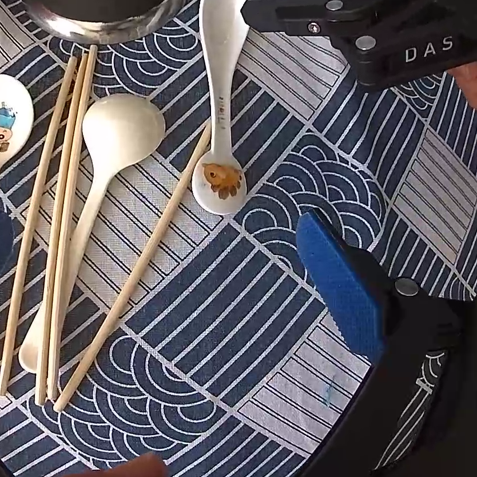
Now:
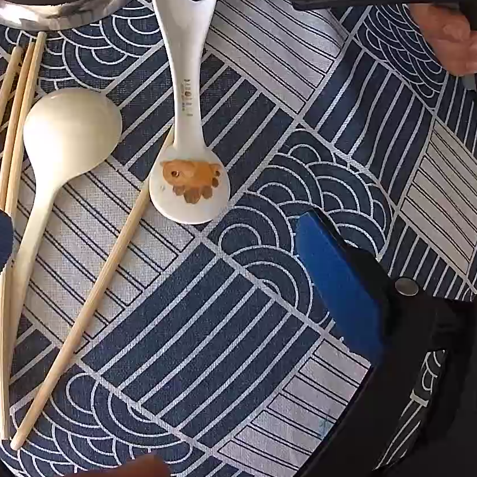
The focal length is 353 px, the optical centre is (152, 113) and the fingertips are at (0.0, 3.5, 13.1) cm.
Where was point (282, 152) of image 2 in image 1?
[295, 152]
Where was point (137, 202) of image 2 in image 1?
[177, 188]
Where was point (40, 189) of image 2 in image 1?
[96, 177]
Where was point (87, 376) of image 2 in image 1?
[129, 338]
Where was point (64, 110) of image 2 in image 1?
[117, 112]
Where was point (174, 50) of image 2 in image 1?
[212, 69]
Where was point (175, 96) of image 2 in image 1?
[213, 109]
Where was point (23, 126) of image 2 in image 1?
[82, 124]
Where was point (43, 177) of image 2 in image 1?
[99, 167]
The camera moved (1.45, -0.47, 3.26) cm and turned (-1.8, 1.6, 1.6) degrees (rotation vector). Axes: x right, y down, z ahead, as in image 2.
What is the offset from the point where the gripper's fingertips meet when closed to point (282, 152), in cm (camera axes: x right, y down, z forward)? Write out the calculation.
Same point in image 1: (295, 152)
Lens distortion: small
Corrected for the turn = (295, 152) rotated by (1.8, -1.6, -1.6) degrees = (284, 137)
Shift in y = 137 - 152 = -15 px
Pixels from centre = 137 - 113 = 24 px
Depth = (focal length * move down - pixels from centre * move ahead) / shift = (353 * (-0.47) - 24 * 3.26) / (-15) = (-165.91 - 78.24) / (-15) = -244.15 / (-15) = 16.3 cm
Right of the camera: about 6.3 cm
Down from the camera: about 1.9 cm
From the fingertips = (right, down, depth) - fingertips = (6.3, 1.9, 16.3) - (0.0, 3.5, 13.1) = (6.3, -1.6, 3.2) cm
Between the fingers? no
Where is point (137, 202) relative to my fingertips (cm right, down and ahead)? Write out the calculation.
Same point in image 1: (177, 188)
Lens distortion: small
Corrected for the turn = (177, 188) rotated by (1.8, -1.6, -1.6) degrees = (169, 176)
Shift in x = 169 - 137 = 32 px
Pixels from centre = 169 - 152 = 17 px
Depth = (focal length * move right - pixels from centre * move ahead) / shift = (353 * 1.45 - 17 * 3.26) / 32 = (511.85 - 55.42) / 32 = 456.43 / 32 = 14.3 cm
Right of the camera = (x - centre x) * depth / focal length = (137 - 152) * 14.3 / 353 = -0.6 cm
Down from the camera = (y - centre y) * depth / focal length = (202 - 113) * 14.3 / 353 = 3.6 cm
From the fingertips = (right, down, depth) - fingertips = (-0.6, 3.6, 14.3) - (0.0, 3.5, 13.1) = (-0.6, 0.1, 1.2) cm
Between the fingers? maybe
